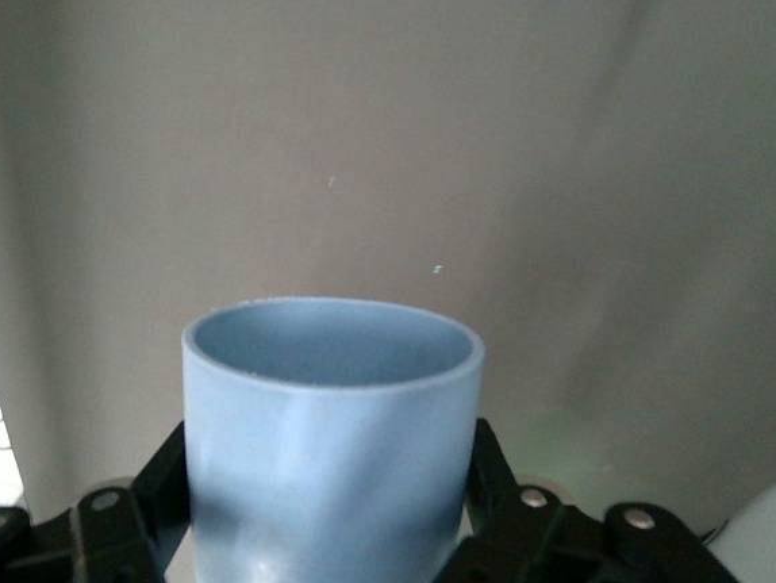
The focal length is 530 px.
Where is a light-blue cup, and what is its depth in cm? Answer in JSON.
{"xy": [331, 407], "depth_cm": 9.9}
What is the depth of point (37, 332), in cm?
79.6
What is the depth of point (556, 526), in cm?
10.1
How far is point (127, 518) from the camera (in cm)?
10.6
